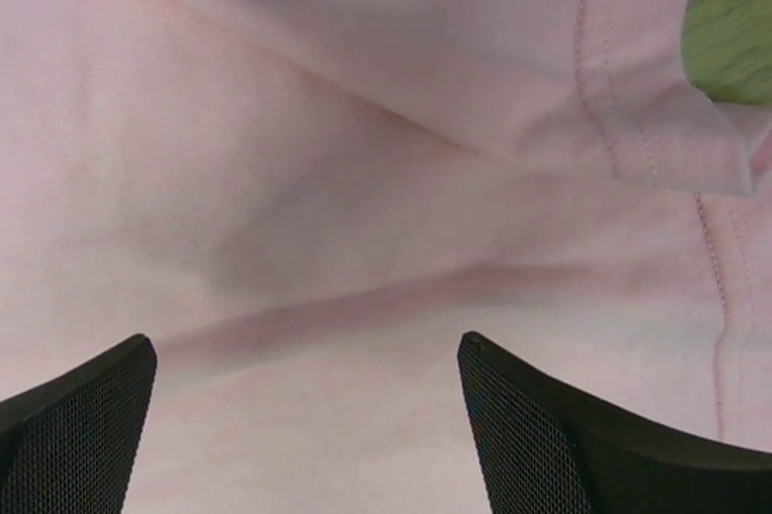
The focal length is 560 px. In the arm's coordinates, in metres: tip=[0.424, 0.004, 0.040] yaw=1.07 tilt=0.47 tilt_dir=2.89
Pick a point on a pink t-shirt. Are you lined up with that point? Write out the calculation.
Pink t-shirt: pixel (303, 158)
Going straight down, the gripper lands at: (316, 299)
Error right in the image ≈ -0.003 m
Error up in the image ≈ 0.044 m
Image right, in the arm's axes = (cos(yaw), sin(yaw)) = (cos(1.07), sin(1.07)) = (0.480, 0.877)
Image up, in the arm's axes = (-sin(yaw), cos(yaw)) = (-0.877, 0.480)
Move = error right · image right + error up · image up = -0.003 · (0.480, 0.877) + 0.044 · (-0.877, 0.480) = (-0.040, 0.018) m
Goal = tip + move = (0.424, 0.004) + (-0.040, 0.018) = (0.384, 0.022) m
Length of the move = √((-0.040)² + 0.018²) = 0.044 m
Lined up (within 0.02 m)? 0.044 ≥ 0.02, so no
